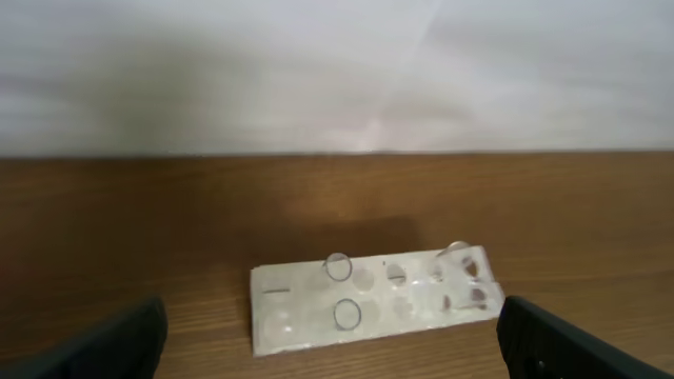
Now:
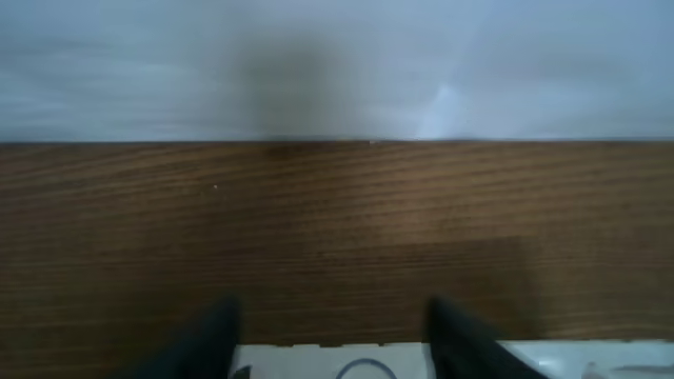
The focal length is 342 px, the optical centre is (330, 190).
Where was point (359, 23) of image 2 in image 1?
[328, 90]
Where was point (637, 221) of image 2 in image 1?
[484, 200]
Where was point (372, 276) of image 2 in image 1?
[334, 239]
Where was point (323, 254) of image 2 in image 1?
[302, 227]
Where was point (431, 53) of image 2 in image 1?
[366, 105]
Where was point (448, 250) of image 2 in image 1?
[378, 221]
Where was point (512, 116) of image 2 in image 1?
[413, 138]
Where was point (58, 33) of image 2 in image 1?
[145, 91]
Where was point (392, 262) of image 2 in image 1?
[345, 230]
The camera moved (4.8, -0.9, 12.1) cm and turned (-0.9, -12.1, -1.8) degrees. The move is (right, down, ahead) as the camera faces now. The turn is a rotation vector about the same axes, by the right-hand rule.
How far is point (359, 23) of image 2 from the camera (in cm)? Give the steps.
In image 1: (328, 90)
Lens distortion: small
Corrected for the turn = (328, 90) rotated by (0.9, 12.1, 1.8) degrees = (405, 83)
Parallax in y = 83 - 23 = 60 px
Pixels from centre = 83 - 190 = -107 px
Depth = (focal length · move down - pixels from centre · move ahead) / parallax = (342 · (-0.9) - (-107) · 12.1) / 60 = (-307.8 - (-1294.7)) / 60 = 986.9 / 60 = 16.4 cm
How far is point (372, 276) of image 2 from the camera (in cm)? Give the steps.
In image 1: (334, 239)
Lens distortion: small
Corrected for the turn = (334, 239) rotated by (0.9, 12.1, 1.8) degrees = (406, 236)
Parallax in y = 236 - 276 = -40 px
Pixels from centre = 236 - 190 = 46 px
Depth = (focal length · move down - pixels from centre · move ahead) / parallax = (342 · (-0.9) - 46 · 12.1) / (-40) = (-307.8 - 556.6) / (-40) = -864.4 / (-40) = 21.6 cm
